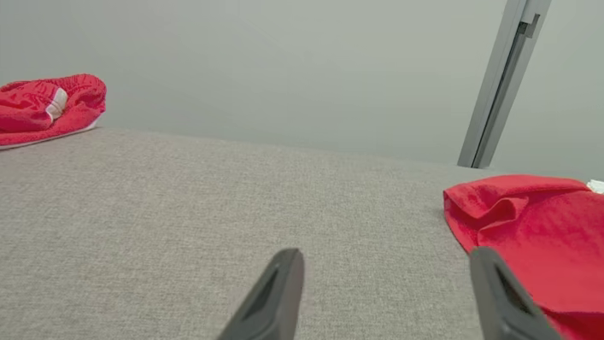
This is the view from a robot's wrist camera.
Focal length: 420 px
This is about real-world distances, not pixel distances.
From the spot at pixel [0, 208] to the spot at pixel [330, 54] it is 47.4 centimetres.
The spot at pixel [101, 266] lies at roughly 24.1 centimetres from the camera.
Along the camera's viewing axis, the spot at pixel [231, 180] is 34.3 centimetres out.
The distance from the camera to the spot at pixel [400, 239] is 27.6 centimetres.
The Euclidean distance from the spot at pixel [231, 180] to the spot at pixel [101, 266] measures 12.2 centimetres.
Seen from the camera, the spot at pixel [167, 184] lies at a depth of 32.9 centimetres.
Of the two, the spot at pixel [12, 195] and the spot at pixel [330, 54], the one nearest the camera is the spot at pixel [12, 195].
